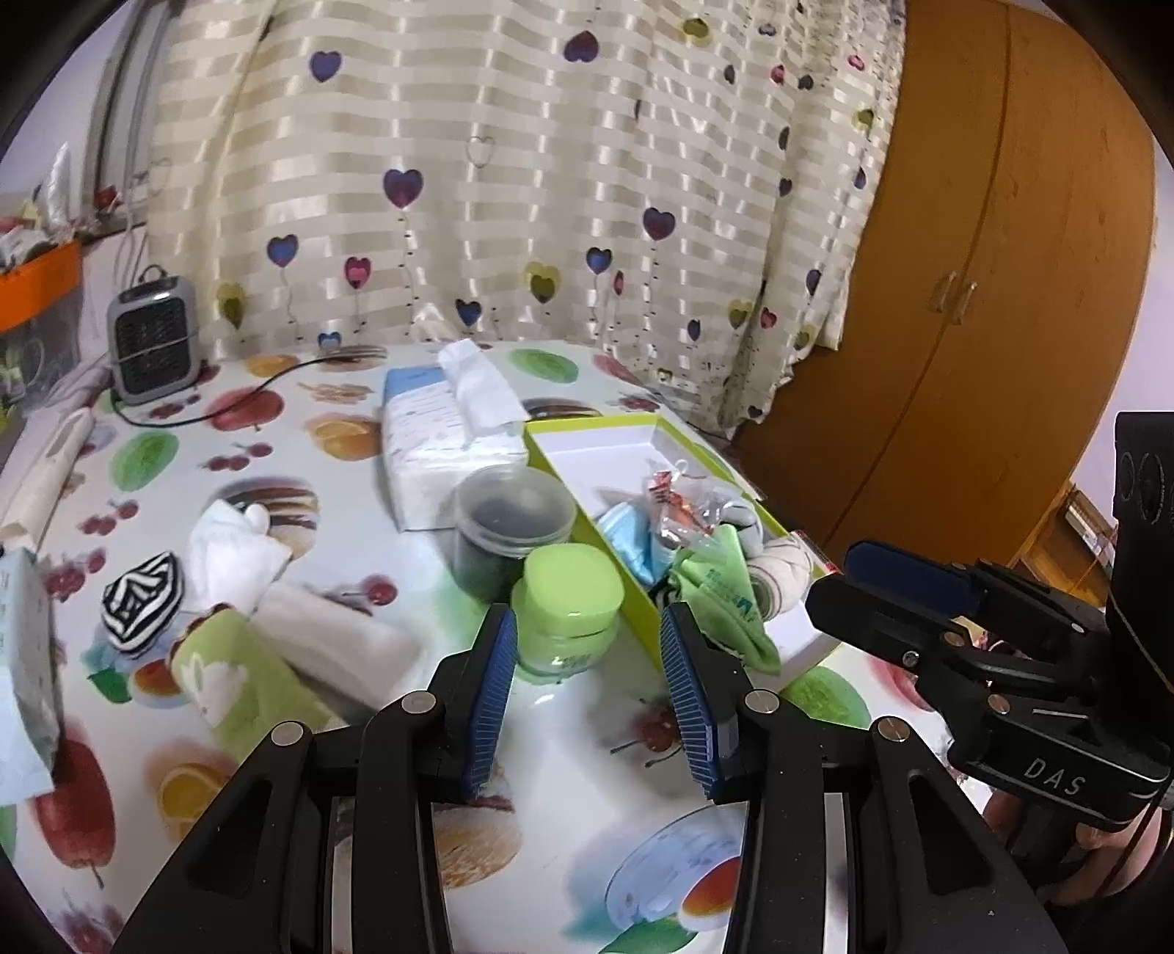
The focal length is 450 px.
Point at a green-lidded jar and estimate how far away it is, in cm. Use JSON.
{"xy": [569, 594], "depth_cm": 21.2}
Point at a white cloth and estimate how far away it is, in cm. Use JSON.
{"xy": [365, 657], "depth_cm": 19.6}
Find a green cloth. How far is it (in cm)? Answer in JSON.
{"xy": [242, 687], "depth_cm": 14.9}
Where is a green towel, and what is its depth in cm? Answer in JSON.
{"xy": [711, 581], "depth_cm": 27.0}
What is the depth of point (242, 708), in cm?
14.4
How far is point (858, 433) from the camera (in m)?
0.908
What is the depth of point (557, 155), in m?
0.553
